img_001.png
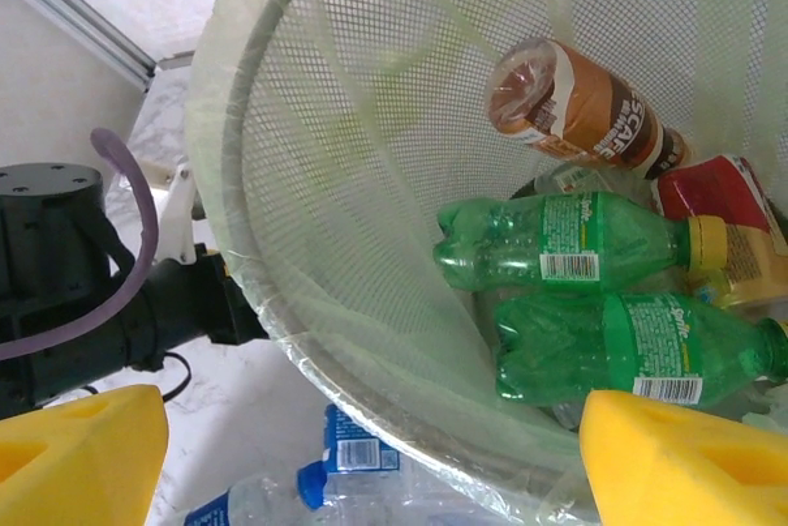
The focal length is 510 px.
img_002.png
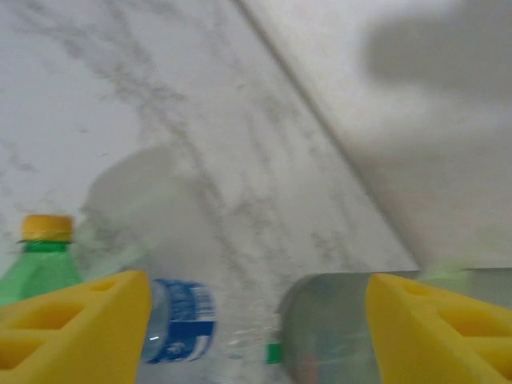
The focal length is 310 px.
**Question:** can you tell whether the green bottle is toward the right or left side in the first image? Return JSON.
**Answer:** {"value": "right"}

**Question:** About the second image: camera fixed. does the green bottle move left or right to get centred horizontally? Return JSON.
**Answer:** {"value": "right"}

